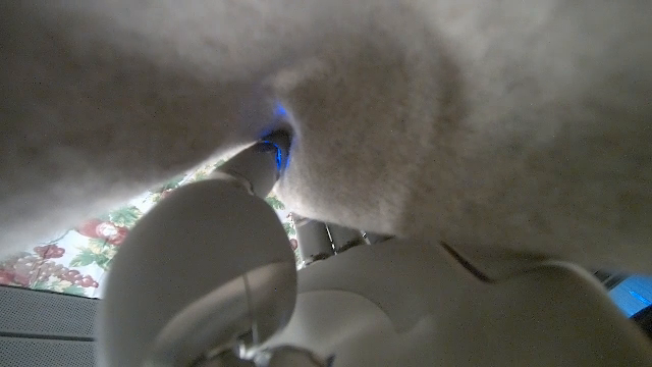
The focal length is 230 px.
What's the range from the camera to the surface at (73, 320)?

109.4 cm.

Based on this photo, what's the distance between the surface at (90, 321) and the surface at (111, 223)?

That's roughly 105.3 cm.

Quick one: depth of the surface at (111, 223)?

The camera is 52.1 cm from the surface at (111, 223).

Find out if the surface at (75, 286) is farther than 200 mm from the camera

yes

